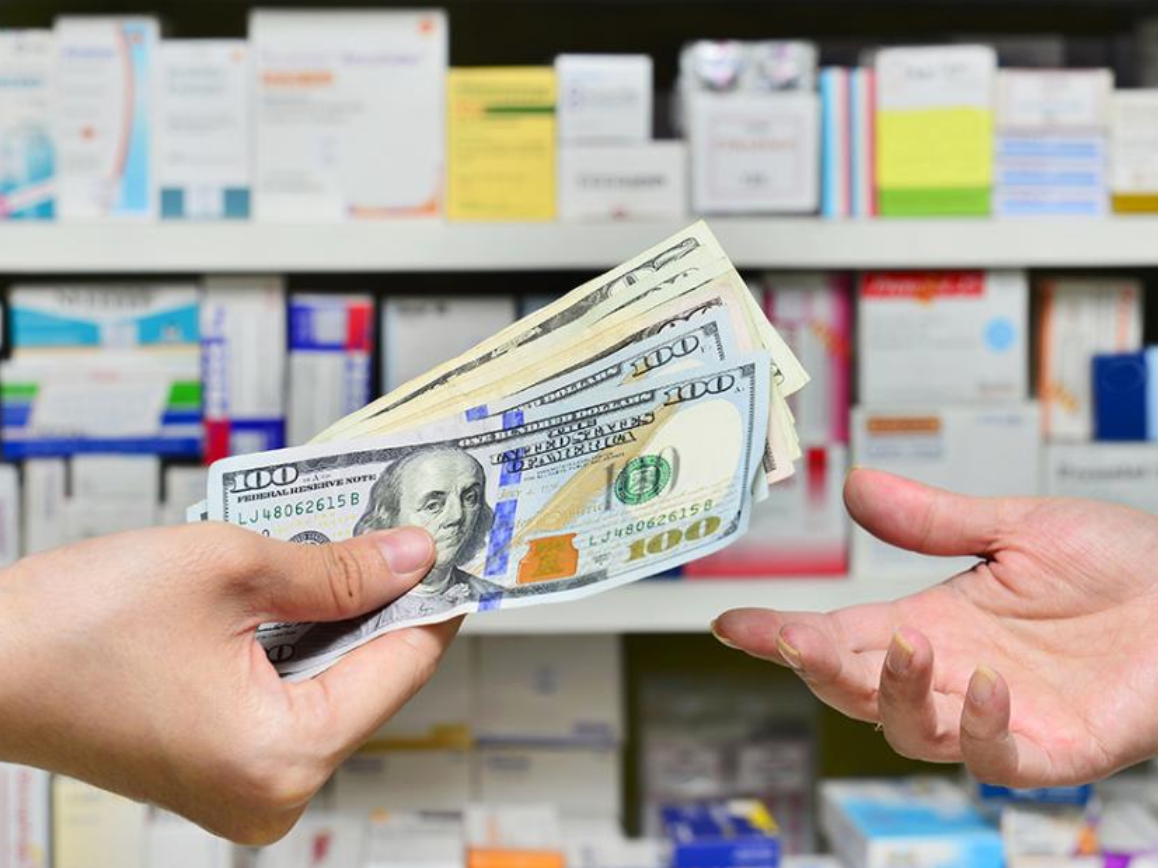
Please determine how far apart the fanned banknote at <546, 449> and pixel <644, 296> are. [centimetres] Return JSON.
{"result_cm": 5.9}
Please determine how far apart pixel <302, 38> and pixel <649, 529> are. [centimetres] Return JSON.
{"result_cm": 26.7}
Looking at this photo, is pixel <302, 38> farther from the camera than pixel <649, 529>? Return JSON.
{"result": true}
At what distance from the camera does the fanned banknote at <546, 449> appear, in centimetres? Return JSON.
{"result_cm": 58.7}
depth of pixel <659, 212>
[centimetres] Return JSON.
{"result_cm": 77.3}
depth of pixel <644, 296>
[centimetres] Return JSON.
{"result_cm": 61.9}
